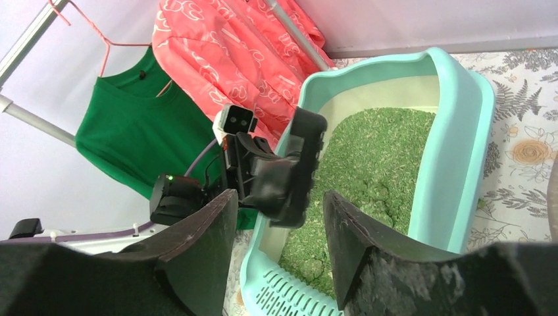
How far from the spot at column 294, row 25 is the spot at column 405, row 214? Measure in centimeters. Straight line: 48.1 cm.
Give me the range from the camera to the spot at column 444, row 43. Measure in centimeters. About 59.7 cm from the camera.
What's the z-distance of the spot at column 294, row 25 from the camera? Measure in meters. Around 0.660 m.
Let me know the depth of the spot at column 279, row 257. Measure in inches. 21.7 in, roughly.
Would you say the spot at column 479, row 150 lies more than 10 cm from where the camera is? Yes
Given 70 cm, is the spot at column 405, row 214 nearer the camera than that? Yes
